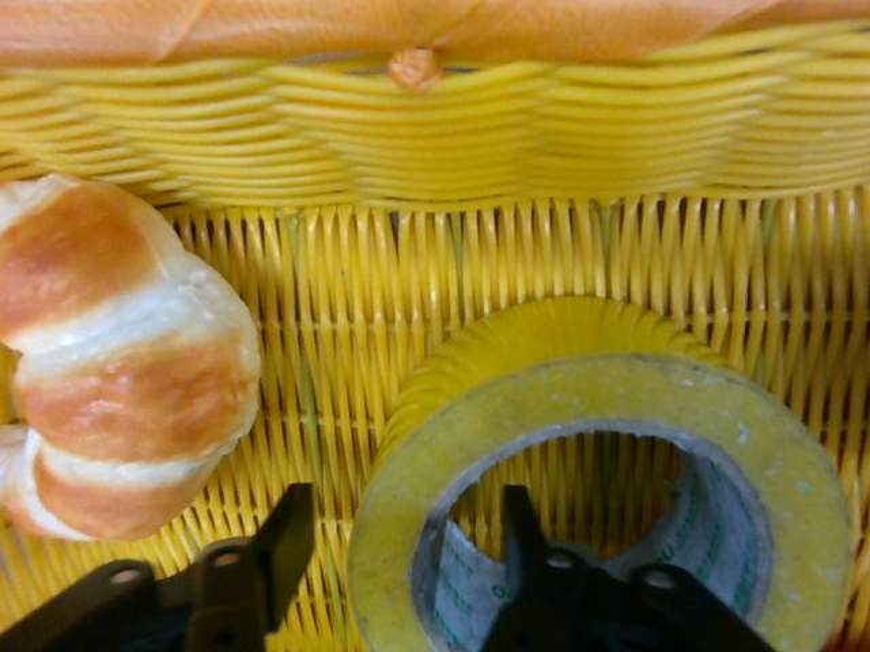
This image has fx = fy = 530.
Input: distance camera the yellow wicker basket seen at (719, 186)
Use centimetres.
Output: 13.4 cm
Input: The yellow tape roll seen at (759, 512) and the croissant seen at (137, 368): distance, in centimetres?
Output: 13.8 cm
